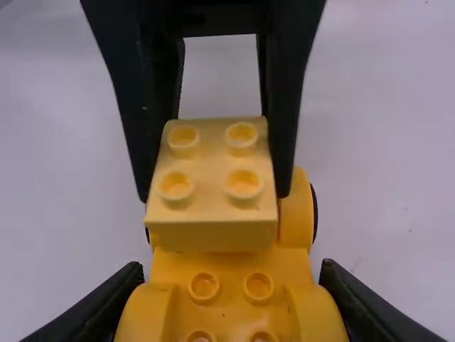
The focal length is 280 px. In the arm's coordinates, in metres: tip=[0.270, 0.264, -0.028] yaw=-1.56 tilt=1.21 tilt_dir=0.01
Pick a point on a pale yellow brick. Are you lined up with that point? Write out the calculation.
Pale yellow brick: at (214, 193)
Going straight down, the gripper lands at: (230, 276)
Offset right in the image ~ -0.004 m
Offset up in the image ~ 0.007 m
Image right, in the arm's axes = (cos(yaw), sin(yaw)) = (cos(-1.56), sin(-1.56)) = (0.011, -1.000)
Image up, in the arm's axes = (-sin(yaw), cos(yaw)) = (1.000, 0.011)
Move = offset right * image right + offset up * image up = -0.004 * (0.011, -1.000) + 0.007 * (1.000, 0.011) = (0.007, 0.004) m
Goal = tip + move = (0.270, 0.264) + (0.007, 0.004) = (0.277, 0.268) m
Length of the move = sqrt(0.007**2 + 0.004**2) = 0.008 m
Lined up (within 0.02 m)? 0.008 < 0.02, so yes
